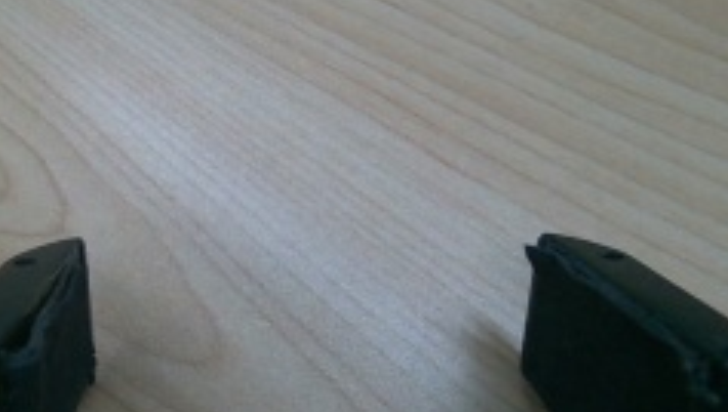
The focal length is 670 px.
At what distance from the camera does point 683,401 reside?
67 mm

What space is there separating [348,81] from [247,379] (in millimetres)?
65

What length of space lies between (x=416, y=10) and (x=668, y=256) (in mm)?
71

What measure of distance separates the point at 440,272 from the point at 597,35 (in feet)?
0.230

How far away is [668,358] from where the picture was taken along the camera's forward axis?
0.227 ft

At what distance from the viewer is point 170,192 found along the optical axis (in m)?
0.119

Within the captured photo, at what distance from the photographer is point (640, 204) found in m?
0.131

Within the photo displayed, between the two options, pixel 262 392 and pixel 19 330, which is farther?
pixel 262 392

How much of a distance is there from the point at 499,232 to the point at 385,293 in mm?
24

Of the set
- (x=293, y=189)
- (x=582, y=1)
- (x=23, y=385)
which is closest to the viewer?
(x=23, y=385)

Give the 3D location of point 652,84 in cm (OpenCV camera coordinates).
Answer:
(5.8, -2.4, 14.8)

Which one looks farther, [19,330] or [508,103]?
[508,103]

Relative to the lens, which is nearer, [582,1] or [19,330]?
[19,330]

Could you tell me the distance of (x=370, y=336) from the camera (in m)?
0.110

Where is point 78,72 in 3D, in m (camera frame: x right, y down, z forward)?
(-0.058, -0.028, 0.130)

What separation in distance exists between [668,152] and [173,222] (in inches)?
3.73

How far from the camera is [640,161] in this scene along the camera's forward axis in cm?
13.7

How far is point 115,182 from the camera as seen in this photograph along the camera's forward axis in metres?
0.118

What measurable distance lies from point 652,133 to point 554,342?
6.9 cm

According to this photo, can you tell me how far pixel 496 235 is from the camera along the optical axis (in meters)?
0.123

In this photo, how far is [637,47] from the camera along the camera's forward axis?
0.153m

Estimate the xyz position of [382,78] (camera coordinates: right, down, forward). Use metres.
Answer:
(0.003, -0.026, 0.140)

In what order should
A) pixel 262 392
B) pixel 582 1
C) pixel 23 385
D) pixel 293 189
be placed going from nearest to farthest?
1. pixel 23 385
2. pixel 262 392
3. pixel 293 189
4. pixel 582 1
